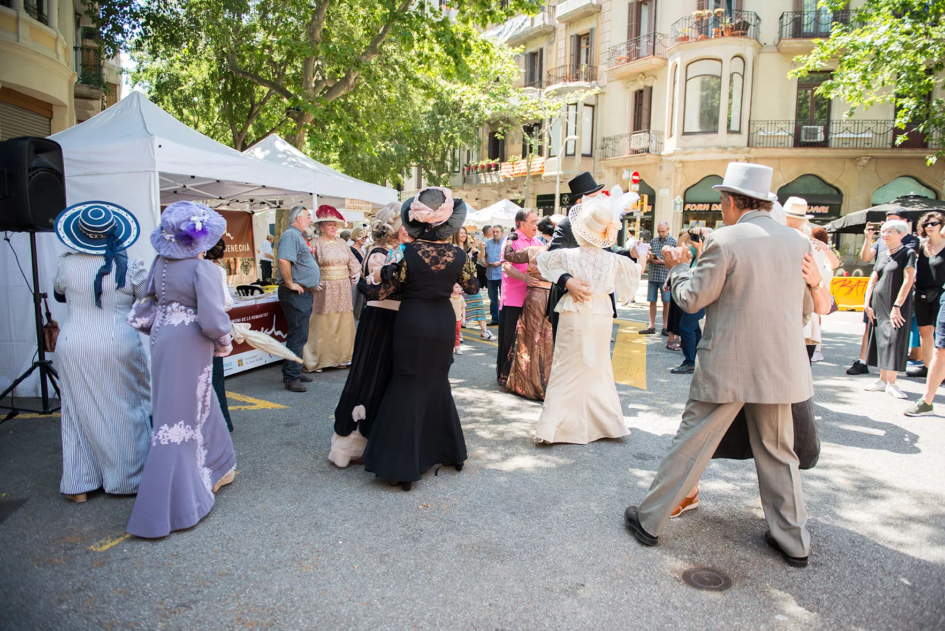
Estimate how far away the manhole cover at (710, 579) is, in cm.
295.3
